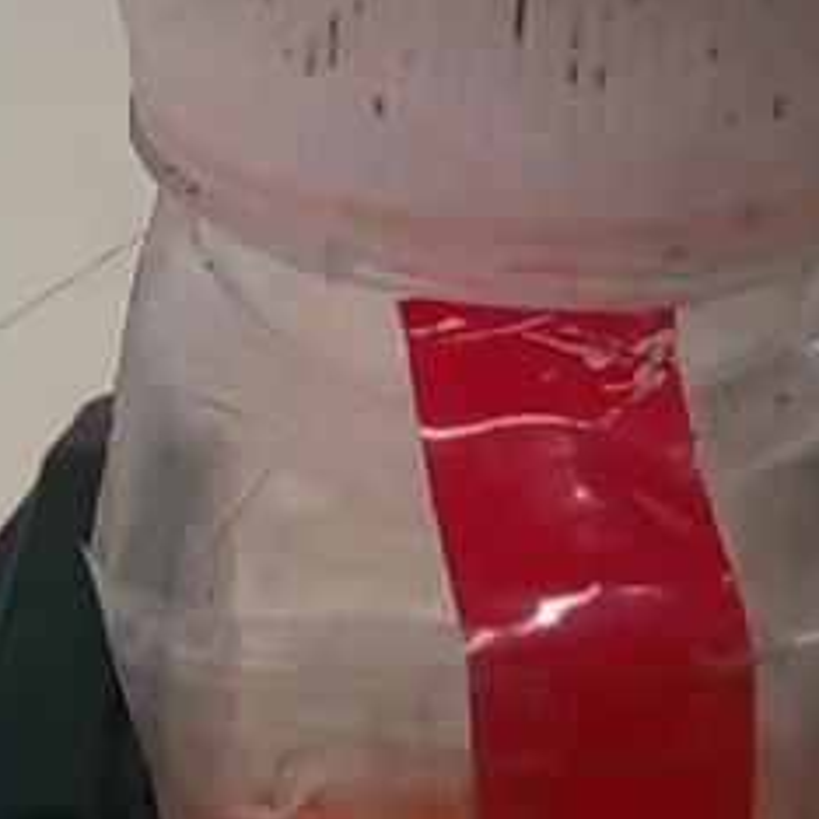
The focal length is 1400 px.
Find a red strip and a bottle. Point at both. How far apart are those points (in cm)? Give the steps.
Red strip: at (607, 624), depth ≈ 5.5 cm
Bottle: at (551, 551), depth ≈ 5.7 cm
Gap in the image plane ≈ 0.3 cm
Depth gap = 5.7 - 5.5 = 0.2 cm
Straight-line distance = √(gap in the image plane² + depth gap²) = √(0.3² + 0.2²) = 0.4 cm
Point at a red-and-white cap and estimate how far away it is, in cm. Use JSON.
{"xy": [481, 36], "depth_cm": 5.4}
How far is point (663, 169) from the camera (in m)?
0.056
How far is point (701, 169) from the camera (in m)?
0.056
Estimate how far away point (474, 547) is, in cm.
5.7
